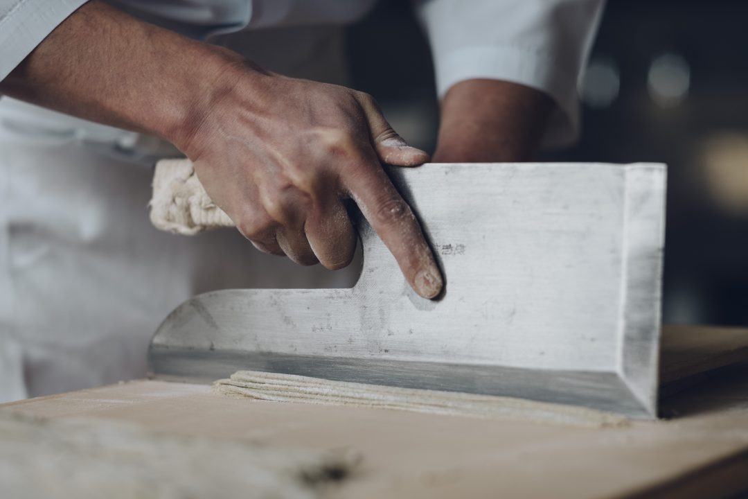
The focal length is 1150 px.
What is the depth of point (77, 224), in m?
0.943
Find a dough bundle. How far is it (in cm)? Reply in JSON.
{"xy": [404, 398], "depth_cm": 66.1}
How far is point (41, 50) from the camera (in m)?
0.733
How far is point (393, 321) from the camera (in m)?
0.689
